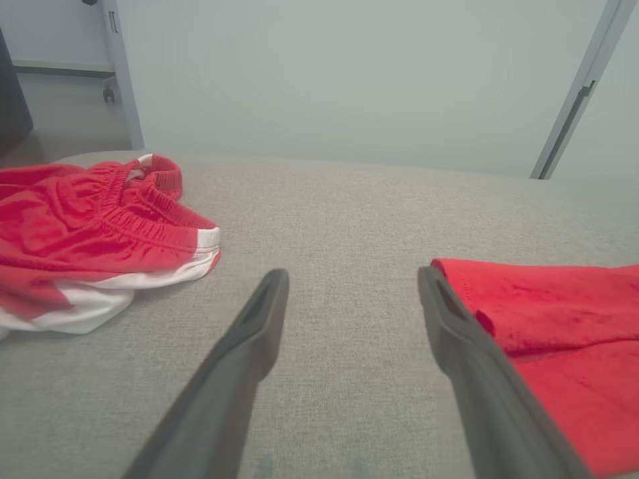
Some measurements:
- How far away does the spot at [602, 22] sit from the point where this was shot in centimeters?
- 60.2 centimetres.
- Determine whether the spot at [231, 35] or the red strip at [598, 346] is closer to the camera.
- The red strip at [598, 346].
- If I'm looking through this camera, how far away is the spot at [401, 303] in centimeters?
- 23.8 centimetres.
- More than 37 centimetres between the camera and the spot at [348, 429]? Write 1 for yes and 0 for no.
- 0
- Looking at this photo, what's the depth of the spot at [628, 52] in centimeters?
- 63.6 centimetres.
